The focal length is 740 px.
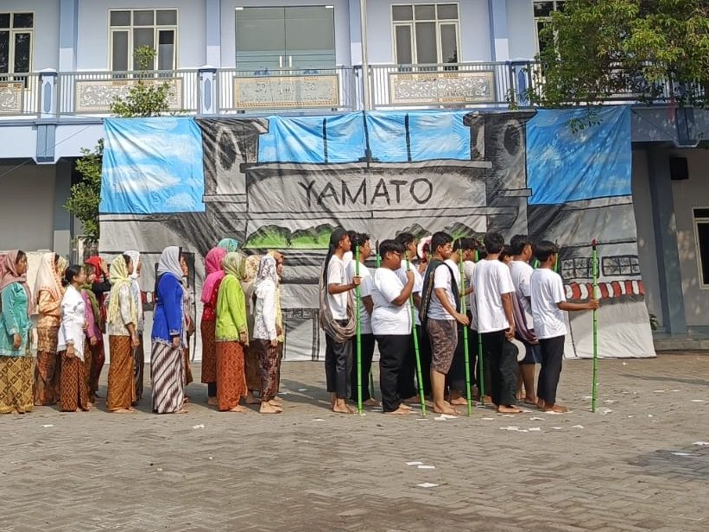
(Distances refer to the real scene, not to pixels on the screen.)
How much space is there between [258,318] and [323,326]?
61cm

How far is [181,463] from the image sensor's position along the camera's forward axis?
4.73 meters

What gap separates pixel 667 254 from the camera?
14.8 metres

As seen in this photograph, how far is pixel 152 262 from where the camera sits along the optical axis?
37.1 ft

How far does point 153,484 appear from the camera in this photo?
4.20 meters

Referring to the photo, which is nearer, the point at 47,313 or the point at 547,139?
the point at 47,313

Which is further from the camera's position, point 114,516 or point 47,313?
point 47,313

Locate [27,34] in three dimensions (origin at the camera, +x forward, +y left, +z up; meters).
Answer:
(15.37, 6.79, 4.81)

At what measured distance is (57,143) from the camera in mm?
13985

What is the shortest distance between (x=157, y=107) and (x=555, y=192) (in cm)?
698

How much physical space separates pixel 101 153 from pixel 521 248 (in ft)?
29.8

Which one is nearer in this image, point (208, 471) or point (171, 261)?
point (208, 471)

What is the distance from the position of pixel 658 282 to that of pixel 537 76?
493 cm

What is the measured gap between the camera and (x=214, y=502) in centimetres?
381

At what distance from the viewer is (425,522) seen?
3395mm

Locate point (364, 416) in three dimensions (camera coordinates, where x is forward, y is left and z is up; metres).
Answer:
(6.55, -0.09, -1.34)

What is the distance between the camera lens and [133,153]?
454 inches

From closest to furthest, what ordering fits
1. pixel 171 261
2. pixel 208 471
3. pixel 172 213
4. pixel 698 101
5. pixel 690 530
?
1. pixel 690 530
2. pixel 208 471
3. pixel 171 261
4. pixel 172 213
5. pixel 698 101

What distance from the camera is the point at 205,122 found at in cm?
1164

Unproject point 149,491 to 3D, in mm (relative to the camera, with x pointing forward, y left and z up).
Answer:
(4034, 1117, -1233)

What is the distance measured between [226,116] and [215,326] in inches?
250

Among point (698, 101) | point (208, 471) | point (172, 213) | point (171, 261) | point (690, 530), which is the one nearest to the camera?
point (690, 530)

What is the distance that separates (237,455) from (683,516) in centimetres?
277
